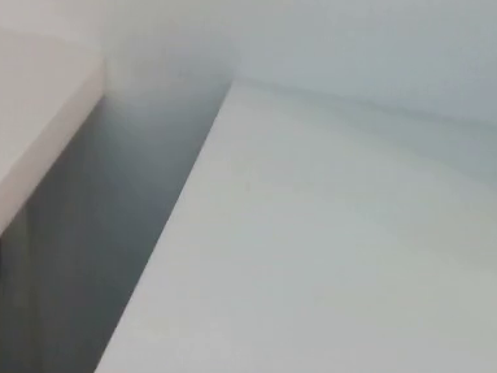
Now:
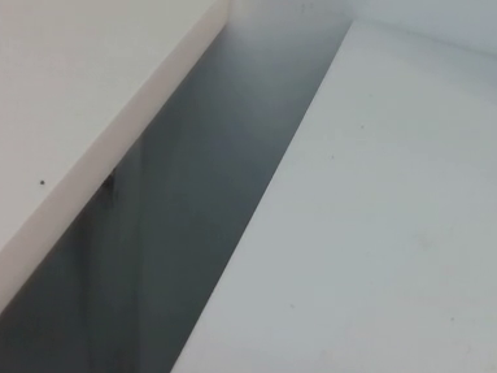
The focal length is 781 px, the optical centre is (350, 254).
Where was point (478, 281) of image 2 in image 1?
[367, 331]
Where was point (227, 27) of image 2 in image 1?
[106, 97]
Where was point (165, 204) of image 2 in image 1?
[58, 276]
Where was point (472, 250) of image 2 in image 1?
[361, 300]
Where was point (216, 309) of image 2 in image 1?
out of view
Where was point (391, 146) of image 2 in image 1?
[275, 203]
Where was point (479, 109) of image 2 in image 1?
[361, 160]
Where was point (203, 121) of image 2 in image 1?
[90, 189]
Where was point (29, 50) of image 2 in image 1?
out of view
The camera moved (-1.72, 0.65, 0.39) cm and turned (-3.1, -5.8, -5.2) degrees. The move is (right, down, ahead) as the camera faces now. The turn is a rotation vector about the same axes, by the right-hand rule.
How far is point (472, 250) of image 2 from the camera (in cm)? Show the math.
In image 1: (361, 300)
Lens distortion: small
Corrected for the turn = (361, 300) rotated by (3.1, 5.8, 5.2) degrees = (438, 262)
Parallax in x = 438 - 472 = -34 px
Pixels from centre = 438 - 350 = 88 px
Depth = (focal length * move right - pixels from centre * move ahead) / parallax = (781 * (-1.72) - 88 * 0.39) / (-34) = (-1343.32 - 34.32) / (-34) = -1377.64 / (-34) = 40.5 cm
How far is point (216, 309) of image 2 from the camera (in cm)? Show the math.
In image 1: out of view, so can't triangulate
Estimated depth ~ 33.1 cm
